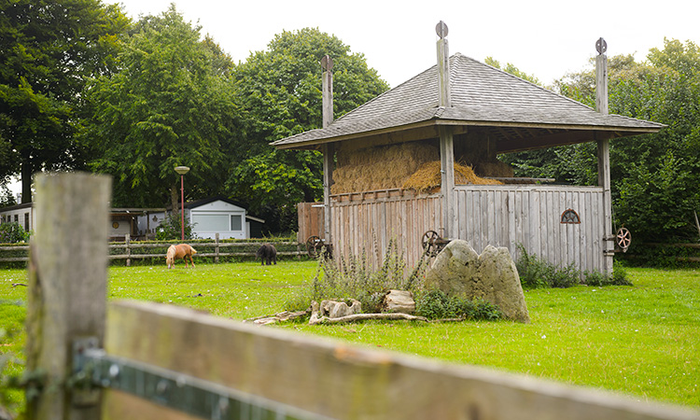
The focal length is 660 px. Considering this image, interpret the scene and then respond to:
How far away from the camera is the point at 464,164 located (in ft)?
62.4

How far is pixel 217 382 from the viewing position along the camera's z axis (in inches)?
70.0

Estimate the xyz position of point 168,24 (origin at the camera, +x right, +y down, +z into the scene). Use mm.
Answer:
(-11684, -11924, 42406)

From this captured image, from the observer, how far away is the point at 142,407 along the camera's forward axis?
6.47ft

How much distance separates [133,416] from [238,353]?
20.0 inches

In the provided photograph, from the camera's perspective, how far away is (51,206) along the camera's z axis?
6.60ft

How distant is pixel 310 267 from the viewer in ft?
88.1

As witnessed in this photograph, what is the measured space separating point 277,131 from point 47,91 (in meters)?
17.1

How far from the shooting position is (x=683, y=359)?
809 cm

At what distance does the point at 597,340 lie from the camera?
9539 millimetres

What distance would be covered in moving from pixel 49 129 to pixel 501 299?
124ft

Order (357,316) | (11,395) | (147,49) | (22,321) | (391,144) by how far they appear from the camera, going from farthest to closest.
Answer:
(147,49), (391,144), (357,316), (11,395), (22,321)

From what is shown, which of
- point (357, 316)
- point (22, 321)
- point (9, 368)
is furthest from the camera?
point (357, 316)

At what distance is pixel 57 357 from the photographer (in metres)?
2.05

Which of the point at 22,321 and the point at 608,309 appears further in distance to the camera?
the point at 608,309

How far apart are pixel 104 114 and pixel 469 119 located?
28.8 m

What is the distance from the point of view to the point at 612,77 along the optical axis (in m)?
45.0

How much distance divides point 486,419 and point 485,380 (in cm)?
8

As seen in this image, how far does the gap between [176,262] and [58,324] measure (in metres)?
30.4

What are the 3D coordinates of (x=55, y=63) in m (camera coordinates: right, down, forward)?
(-18.83, -9.34, 42.12)

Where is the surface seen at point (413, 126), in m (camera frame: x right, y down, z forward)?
(1.64, -2.14, 16.91)

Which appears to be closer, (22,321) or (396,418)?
(396,418)
